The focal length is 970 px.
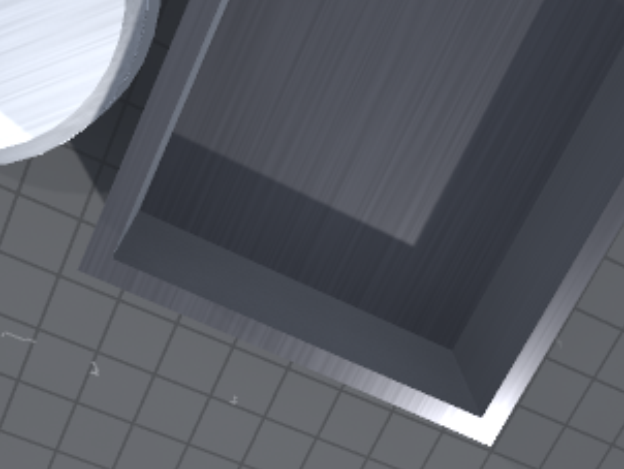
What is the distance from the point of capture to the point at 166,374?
0.929 ft

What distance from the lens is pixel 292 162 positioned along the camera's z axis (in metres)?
0.265

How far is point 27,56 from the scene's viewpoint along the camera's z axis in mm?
225

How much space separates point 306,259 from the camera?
0.272 meters

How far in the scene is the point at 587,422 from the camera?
0.292 metres

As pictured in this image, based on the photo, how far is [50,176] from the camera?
10.53 inches

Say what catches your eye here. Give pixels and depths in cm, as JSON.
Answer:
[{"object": "tray", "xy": [449, 71], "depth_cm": 26.0}]

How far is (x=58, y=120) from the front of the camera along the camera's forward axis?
0.751 feet

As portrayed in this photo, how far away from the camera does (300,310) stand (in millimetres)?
250
